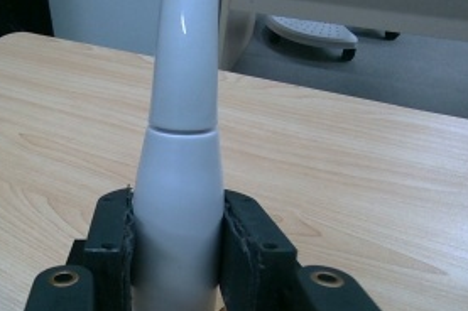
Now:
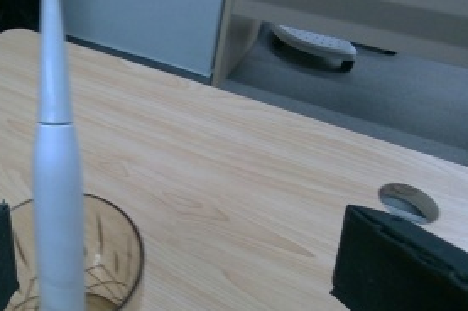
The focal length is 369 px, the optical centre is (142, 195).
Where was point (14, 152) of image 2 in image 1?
[34, 172]
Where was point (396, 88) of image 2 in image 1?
[401, 73]
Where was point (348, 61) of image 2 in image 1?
[350, 50]
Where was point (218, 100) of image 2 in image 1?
[264, 90]
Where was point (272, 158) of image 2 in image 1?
[349, 152]
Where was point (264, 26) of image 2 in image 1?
[259, 21]
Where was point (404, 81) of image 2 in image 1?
[409, 65]
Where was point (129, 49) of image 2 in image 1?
hidden
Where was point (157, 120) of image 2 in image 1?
hidden
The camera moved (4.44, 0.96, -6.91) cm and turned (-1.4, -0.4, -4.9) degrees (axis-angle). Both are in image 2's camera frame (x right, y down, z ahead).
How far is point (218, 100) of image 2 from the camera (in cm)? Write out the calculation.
In image 1: (264, 90)
Lens distortion: small
With the camera's turn undone = (264, 90) rotated by (1.4, 0.4, 4.9) degrees = (277, 91)
Disparity in x = 277 − 218 = 59 px
Pixels from centre = 277 − 142 = 135 px
Depth = (focal length × move right − pixels from centre × move ahead) ÷ disparity = (369 × 4.44 − 135 × (-6.91)) ÷ 59 = (1638.36 − (-932.85)) ÷ 59 = 2571.21 ÷ 59 = 43.6 cm
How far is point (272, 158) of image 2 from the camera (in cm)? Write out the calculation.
In image 1: (349, 152)
Lens distortion: small
With the camera's turn undone = (349, 152) rotated by (1.4, 0.4, 4.9) degrees = (356, 161)
Disparity in x = 356 − 272 = 84 px
Pixels from centre = 356 − 142 = 214 px
Depth = (focal length × move right − pixels from centre × move ahead) ÷ disparity = (369 × 4.44 − 214 × (-6.91)) ÷ 84 = (1638.36 − (-1478.74)) ÷ 84 = 3117.1 ÷ 84 = 37.1 cm
